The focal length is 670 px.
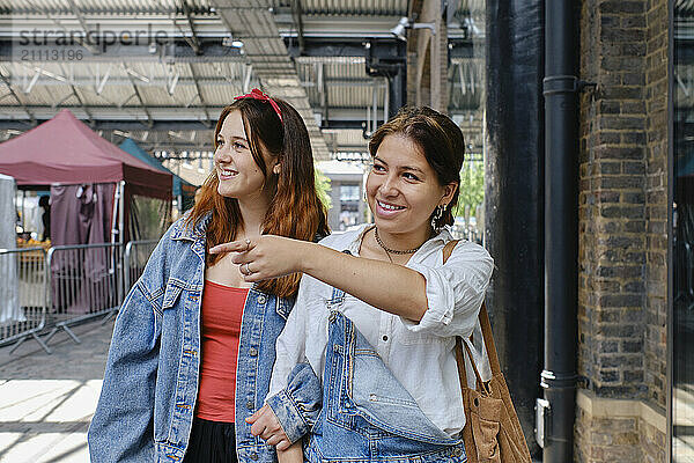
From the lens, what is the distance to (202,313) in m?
2.08

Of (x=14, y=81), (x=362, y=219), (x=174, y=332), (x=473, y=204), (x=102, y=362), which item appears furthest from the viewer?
(x=362, y=219)

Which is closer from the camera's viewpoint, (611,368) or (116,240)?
(611,368)

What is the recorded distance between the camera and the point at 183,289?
6.74ft

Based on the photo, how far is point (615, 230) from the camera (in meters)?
4.02

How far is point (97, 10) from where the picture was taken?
1474cm

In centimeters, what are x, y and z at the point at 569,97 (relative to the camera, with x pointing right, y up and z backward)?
(139, 83, -416)

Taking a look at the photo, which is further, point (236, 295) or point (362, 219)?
point (362, 219)

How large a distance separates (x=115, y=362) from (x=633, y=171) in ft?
10.7

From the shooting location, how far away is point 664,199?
12.6 feet

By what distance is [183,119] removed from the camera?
23266 mm

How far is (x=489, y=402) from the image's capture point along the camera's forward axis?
1654mm

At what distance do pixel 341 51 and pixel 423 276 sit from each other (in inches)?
581

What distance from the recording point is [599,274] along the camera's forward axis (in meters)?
4.03

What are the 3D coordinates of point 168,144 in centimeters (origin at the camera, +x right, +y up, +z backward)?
(-782, 382, -2919)

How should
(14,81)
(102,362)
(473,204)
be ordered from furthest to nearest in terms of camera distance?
1. (14,81)
2. (102,362)
3. (473,204)

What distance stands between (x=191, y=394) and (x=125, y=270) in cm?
1030

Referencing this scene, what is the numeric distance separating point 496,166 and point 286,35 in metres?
11.5

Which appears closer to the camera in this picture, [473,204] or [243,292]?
[243,292]

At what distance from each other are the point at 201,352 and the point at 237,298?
0.20 m

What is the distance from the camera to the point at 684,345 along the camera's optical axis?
2.54 meters

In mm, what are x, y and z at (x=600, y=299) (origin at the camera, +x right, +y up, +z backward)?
(1530, -408, -4020)

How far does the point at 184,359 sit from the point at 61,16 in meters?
15.0
